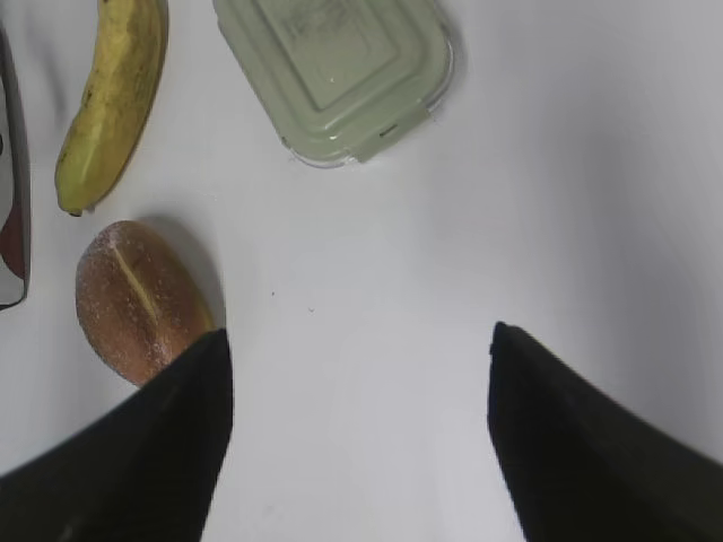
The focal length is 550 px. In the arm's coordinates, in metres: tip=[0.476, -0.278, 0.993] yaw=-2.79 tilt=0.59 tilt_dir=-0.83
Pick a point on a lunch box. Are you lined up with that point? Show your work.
Lunch box: at (334, 72)
Spot straight below the gripper: (441, 334)
Gap right in the image: about -0.049 m
Gap up in the image: about 0.140 m
Image right, in the arm's axes = (cos(yaw), sin(yaw)) = (cos(-2.79), sin(-2.79)) = (-0.939, -0.344)
Image up, in the arm's axes = (-sin(yaw), cos(yaw)) = (0.344, -0.939)
Move = gap right * image right + gap up * image up = -0.049 * (-0.939, -0.344) + 0.140 * (0.344, -0.939) = (0.094, -0.115) m
New position = tip + move = (0.476, -0.278) + (0.094, -0.115) = (0.570, -0.393) m
Distance to move = sqrt(0.094^2 + (-0.115)^2) = 0.149 m
Lined up (within 0.02 m)? 0.149 >= 0.02, so no
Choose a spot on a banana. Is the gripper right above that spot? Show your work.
Banana: at (111, 102)
Spot straight below the gripper: (441, 334)
Gap right in the image: about -0.213 m
Gap up in the image: about 0.154 m
Image right, in the arm's axes = (cos(yaw), sin(yaw)) = (cos(-2.79), sin(-2.79)) = (-0.939, -0.344)
Image up, in the arm's axes = (-sin(yaw), cos(yaw)) = (0.344, -0.939)
Move = gap right * image right + gap up * image up = -0.213 * (-0.939, -0.344) + 0.154 * (0.344, -0.939) = (0.253, -0.071) m
New position = tip + move = (0.476, -0.278) + (0.253, -0.071) = (0.729, -0.349) m
Distance to move = sqrt(0.253^2 + (-0.071)^2) = 0.263 m
Lined up (within 0.02 m)? 0.263 >= 0.02, so no
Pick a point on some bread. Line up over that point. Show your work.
Bread: at (136, 299)
Spot straight below the gripper: (441, 334)
Gap right in the image: about -0.176 m
Gap up in the image: about 0.022 m
Image right, in the arm's axes = (cos(yaw), sin(yaw)) = (cos(-2.79), sin(-2.79)) = (-0.939, -0.344)
Image up, in the arm's axes = (-sin(yaw), cos(yaw)) = (0.344, -0.939)
Move = gap right * image right + gap up * image up = -0.176 * (-0.939, -0.344) + 0.022 * (0.344, -0.939) = (0.173, 0.040) m
New position = tip + move = (0.476, -0.278) + (0.173, 0.040) = (0.649, -0.238) m
Distance to move = sqrt(0.173^2 + 0.040^2) = 0.178 m
Lined up before moving (within 0.02 m)? 0.178 >= 0.02, so no
